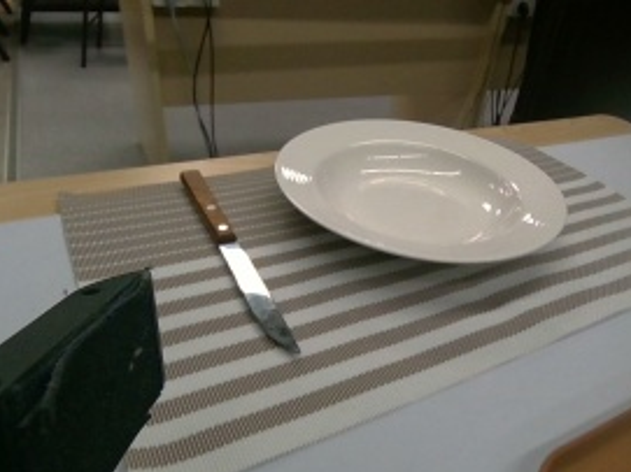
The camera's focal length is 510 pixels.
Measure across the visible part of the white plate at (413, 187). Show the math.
True size ≈ 20.3 cm
Edge pixels: (278, 162), (563, 219)
Size in pixels = √((563 − 278)² + (219 − 162)²) = 291 px
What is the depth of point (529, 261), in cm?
36.0
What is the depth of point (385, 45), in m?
1.70
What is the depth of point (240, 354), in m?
0.26
